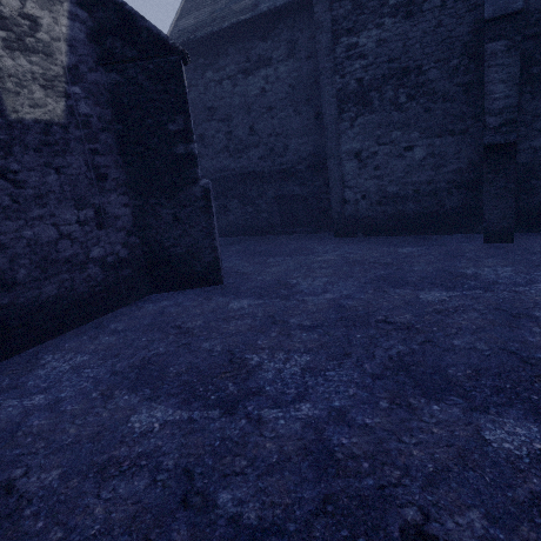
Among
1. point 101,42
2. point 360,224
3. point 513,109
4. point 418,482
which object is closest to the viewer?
point 418,482

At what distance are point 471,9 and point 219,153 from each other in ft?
28.0

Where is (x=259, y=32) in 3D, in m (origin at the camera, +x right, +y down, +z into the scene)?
(-0.38, -7.69, 11.95)

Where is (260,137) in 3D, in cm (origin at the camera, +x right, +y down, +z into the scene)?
(-37, -467, 1300)

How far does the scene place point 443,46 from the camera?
9250mm

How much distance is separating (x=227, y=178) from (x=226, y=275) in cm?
614

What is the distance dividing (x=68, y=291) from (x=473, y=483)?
6566 mm

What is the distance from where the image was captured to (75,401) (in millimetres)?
4419

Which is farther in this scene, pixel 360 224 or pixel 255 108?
pixel 255 108

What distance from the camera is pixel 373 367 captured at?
14.4ft

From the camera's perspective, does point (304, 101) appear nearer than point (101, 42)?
No

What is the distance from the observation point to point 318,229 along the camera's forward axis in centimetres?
1313

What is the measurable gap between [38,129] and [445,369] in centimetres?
705

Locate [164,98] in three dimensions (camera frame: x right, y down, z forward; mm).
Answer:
(-2141, -3457, 7368)

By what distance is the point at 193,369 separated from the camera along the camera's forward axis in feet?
15.9

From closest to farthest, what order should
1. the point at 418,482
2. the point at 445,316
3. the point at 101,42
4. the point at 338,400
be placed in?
the point at 418,482 < the point at 338,400 < the point at 445,316 < the point at 101,42

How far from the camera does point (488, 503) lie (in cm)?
261

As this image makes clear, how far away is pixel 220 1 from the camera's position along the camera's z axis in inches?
501

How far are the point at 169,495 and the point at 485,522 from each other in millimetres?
2198

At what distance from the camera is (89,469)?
3.31m

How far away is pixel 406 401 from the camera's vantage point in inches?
147

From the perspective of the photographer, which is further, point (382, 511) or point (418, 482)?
point (418, 482)

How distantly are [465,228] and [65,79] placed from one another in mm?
9854
